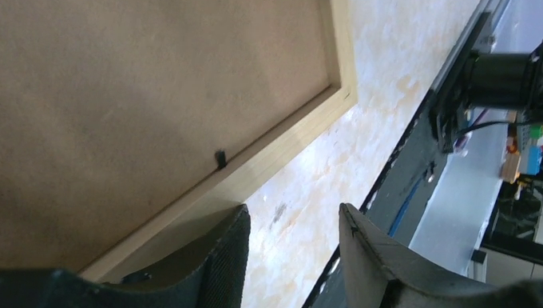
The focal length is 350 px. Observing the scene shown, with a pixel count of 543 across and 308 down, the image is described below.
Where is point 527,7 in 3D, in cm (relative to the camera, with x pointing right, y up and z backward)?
(44.5, 25.5, -57.6)

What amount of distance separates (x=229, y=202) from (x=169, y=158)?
3.2cm

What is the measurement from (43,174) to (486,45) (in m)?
0.494

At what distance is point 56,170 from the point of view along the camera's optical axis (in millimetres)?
100

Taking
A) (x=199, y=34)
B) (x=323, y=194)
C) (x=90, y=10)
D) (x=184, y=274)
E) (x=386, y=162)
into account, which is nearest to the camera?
(x=184, y=274)

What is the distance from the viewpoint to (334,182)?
229mm

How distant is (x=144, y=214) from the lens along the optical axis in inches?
4.80

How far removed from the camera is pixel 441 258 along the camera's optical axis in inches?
18.94

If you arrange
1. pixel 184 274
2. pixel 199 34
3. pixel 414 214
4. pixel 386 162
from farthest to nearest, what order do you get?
pixel 414 214 > pixel 386 162 > pixel 199 34 > pixel 184 274

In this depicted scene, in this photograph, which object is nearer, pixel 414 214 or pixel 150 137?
pixel 150 137

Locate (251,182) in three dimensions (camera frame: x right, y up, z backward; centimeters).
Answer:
(-0.8, -1.3, -15.1)

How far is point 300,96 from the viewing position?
0.173m

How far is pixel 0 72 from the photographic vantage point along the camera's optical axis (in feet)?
0.287

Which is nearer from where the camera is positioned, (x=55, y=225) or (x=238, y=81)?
(x=55, y=225)

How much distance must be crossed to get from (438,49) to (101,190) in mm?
328

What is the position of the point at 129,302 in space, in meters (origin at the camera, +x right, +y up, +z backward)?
(-0.018, -0.019, -0.044)

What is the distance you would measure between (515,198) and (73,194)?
6192 mm

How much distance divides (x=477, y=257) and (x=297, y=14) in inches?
28.79

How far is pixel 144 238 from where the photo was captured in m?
0.119

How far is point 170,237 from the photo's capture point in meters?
0.126

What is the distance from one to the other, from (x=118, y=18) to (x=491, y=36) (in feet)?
1.579

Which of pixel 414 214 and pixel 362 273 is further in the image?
pixel 414 214

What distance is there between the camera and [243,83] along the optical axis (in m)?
0.144
